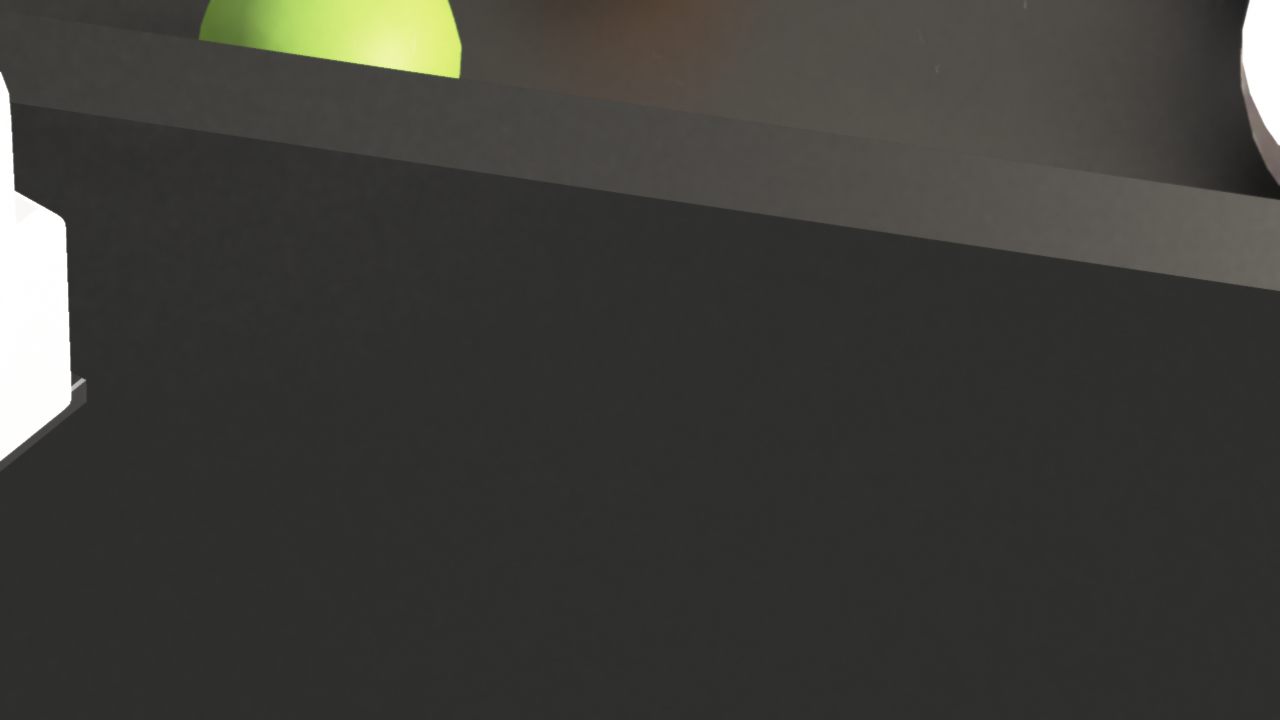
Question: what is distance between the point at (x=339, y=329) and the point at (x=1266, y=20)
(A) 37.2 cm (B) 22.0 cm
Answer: A

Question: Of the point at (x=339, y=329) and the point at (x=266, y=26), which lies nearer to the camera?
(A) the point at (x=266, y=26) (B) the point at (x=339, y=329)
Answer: B

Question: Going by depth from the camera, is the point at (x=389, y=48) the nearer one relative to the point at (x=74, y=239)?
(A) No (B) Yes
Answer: A

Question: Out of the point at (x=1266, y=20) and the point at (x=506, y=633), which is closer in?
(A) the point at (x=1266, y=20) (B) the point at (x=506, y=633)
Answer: B

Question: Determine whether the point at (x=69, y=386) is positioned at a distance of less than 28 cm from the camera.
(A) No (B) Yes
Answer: A

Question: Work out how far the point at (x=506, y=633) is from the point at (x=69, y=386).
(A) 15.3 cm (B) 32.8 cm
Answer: A

